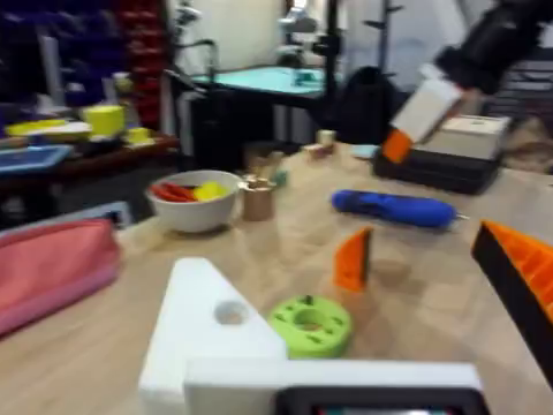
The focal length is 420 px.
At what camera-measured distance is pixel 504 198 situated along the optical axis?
0.770m

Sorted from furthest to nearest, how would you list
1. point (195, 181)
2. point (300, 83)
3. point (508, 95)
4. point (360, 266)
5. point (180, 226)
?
1. point (300, 83)
2. point (508, 95)
3. point (195, 181)
4. point (180, 226)
5. point (360, 266)

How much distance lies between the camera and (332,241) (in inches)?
25.70

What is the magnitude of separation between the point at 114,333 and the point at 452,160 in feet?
2.171

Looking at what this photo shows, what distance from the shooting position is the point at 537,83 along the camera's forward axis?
1.614 metres

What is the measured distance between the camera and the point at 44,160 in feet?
4.579

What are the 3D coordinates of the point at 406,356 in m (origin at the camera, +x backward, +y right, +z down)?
(-0.425, 0.132, 0.152)

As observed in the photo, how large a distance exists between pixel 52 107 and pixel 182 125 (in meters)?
0.907

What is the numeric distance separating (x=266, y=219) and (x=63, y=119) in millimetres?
1839

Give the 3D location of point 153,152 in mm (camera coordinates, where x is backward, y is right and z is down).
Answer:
(-1638, -476, -212)

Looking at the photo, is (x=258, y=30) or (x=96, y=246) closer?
(x=96, y=246)

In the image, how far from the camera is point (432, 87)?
396mm

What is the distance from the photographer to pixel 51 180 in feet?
4.604

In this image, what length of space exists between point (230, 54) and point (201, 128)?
82.0 centimetres

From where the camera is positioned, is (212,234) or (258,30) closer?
(212,234)

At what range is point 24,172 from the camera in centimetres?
133.8

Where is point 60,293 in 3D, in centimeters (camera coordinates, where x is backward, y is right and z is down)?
(-51.9, -26.5, 10.6)

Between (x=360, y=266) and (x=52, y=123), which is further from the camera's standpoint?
(x=52, y=123)

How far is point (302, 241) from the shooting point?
2.156ft

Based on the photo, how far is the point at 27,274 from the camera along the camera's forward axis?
1.654 feet

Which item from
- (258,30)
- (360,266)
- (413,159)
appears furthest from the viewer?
(258,30)

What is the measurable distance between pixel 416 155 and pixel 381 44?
153.0 cm

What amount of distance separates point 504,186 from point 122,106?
155.4 cm
